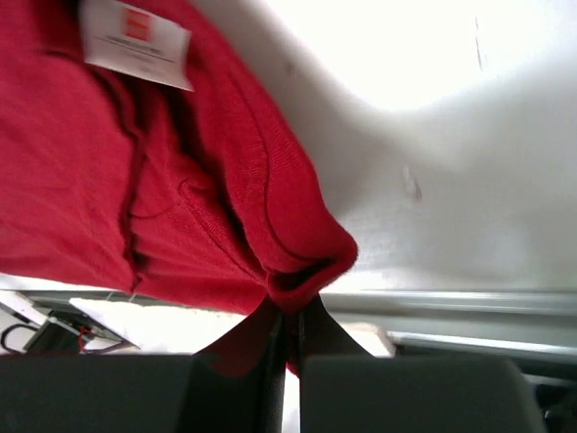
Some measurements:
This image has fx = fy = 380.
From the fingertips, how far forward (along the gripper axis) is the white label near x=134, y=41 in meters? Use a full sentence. The axial distance from the jaws to the white label near x=134, y=41 is 0.025 m.
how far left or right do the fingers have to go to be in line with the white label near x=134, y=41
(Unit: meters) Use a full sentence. Measured left/right from the fingertips, the white label near x=134, y=41 sits 0.042 m to the left.
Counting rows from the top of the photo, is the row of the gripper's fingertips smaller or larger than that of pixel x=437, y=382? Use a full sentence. The row number is smaller for the gripper's fingertips.
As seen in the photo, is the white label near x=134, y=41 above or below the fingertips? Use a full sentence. In the photo, the white label near x=134, y=41 is above the fingertips.
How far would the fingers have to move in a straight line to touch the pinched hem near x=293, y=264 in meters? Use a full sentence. The straight-line distance between the gripper tips and the pinched hem near x=293, y=264 is 0.031 m.
